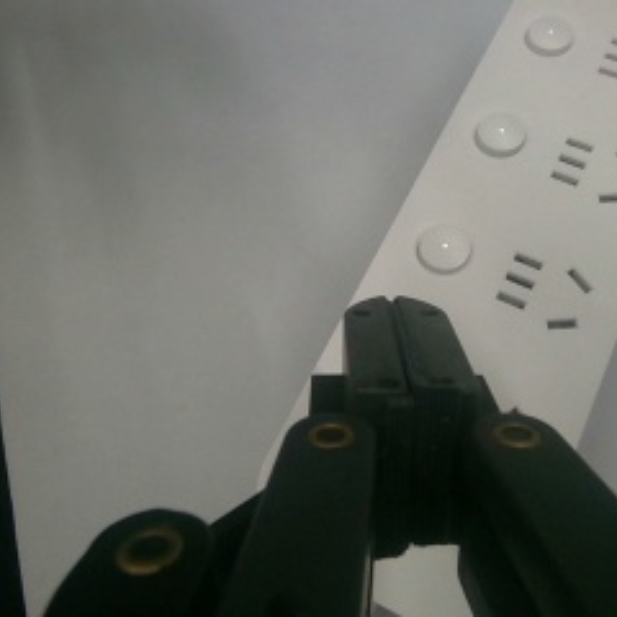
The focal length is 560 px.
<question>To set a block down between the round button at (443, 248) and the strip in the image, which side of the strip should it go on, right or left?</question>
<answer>Left.</answer>
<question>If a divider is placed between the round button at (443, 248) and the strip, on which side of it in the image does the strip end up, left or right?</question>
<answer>Right.</answer>
